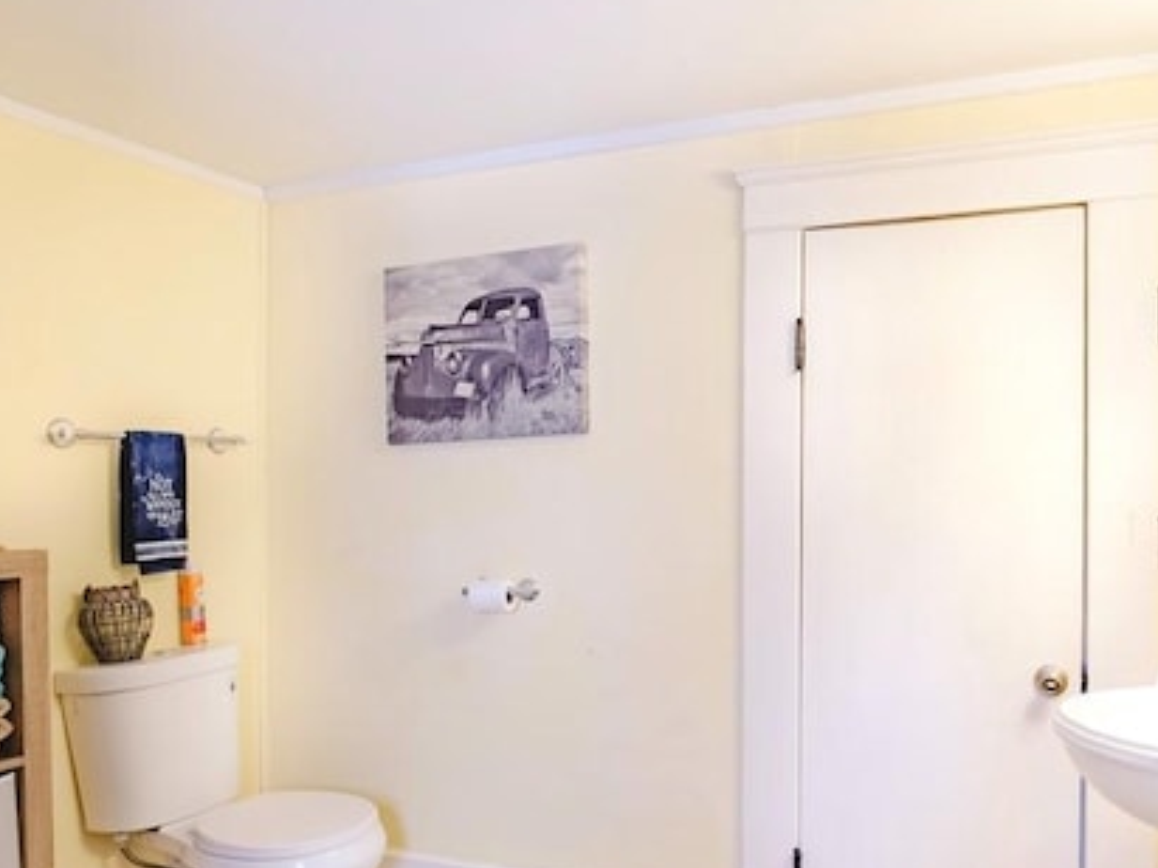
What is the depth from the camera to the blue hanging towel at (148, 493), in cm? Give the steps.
Edges: (153, 430), (153, 573)
Physical size parallel to the image plane ≈ 38.3 cm
Size in the image = 573 − 430 = 143 px
Focal length ≈ 880 px
Depth = focal length × physical size ÷ size in the image = 880 × 38.3 ÷ 143 = 235.7 cm
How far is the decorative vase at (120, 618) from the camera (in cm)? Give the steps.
Edges: (115, 583), (115, 664)
Physical size parallel to the image plane ≈ 20.3 cm
Size in the image = 664 − 583 = 81 px
Depth = focal length × physical size ÷ size in the image = 880 × 20.3 ÷ 81 = 220.5 cm
